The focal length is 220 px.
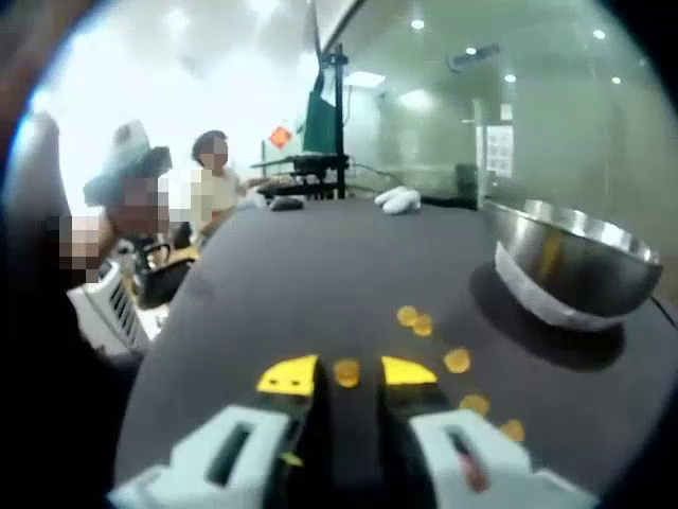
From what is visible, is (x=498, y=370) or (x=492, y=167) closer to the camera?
(x=498, y=370)

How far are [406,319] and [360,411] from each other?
84 millimetres

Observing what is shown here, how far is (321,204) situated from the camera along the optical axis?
0.706 metres

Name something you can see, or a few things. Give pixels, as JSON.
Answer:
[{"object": "stainless steel bowl", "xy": [577, 265]}]

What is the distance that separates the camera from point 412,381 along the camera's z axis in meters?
0.082

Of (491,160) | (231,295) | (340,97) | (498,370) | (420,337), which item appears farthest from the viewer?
(340,97)

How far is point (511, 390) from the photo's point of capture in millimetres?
87

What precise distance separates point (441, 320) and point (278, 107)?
378.5 cm

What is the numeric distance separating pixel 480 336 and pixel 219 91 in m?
4.118

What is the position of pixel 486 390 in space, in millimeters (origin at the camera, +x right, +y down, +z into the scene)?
(79, 77, 93)

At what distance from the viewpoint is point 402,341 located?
0.464 feet

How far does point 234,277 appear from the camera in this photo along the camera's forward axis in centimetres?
23.5

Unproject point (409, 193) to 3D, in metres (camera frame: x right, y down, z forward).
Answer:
(0.159, -0.165, 0.553)

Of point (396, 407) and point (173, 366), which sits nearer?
point (396, 407)

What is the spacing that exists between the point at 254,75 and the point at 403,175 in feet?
11.046

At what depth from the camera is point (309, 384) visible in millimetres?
82

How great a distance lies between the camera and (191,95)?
2169 millimetres

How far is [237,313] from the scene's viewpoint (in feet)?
0.564
